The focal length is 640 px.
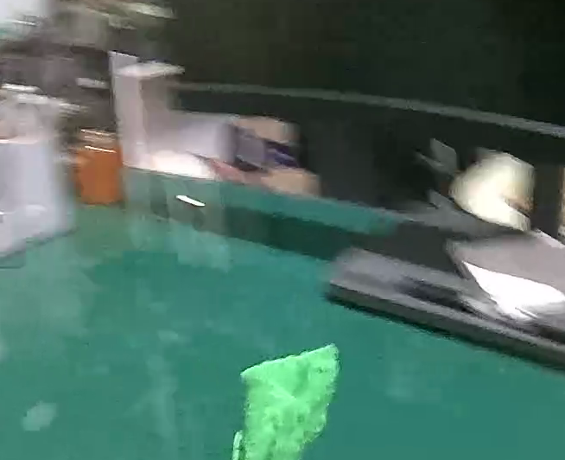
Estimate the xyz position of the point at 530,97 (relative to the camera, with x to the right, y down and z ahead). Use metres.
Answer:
(0.142, -0.082, 0.349)

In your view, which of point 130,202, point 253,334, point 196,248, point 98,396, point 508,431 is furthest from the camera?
point 130,202

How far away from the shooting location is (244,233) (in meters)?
0.53

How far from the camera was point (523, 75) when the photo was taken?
34.7cm

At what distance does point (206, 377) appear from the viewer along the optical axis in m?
0.33

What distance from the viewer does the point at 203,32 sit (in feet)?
1.53

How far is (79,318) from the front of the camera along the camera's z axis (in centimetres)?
40.6

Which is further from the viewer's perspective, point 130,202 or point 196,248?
point 130,202

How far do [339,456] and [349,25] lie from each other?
26.7cm

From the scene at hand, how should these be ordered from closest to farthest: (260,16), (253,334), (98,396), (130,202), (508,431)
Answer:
(508,431) < (98,396) < (253,334) < (260,16) < (130,202)

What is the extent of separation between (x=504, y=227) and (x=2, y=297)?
1.230 feet

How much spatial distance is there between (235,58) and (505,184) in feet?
1.56

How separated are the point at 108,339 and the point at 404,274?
19.2cm

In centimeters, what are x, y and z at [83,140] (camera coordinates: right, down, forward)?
(-20.2, -9.9, 63.9)

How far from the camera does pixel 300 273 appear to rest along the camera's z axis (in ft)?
1.48

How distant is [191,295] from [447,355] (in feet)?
0.58

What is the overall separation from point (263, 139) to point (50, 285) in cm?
178.1

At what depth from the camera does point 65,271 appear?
478 mm

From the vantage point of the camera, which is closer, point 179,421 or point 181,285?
point 179,421

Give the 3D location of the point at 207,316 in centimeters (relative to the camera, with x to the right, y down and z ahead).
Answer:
(-4.7, 5.4, 39.9)

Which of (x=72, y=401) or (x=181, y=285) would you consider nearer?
(x=72, y=401)

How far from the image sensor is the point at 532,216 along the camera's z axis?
459 mm

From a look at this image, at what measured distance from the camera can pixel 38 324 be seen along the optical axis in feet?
1.31
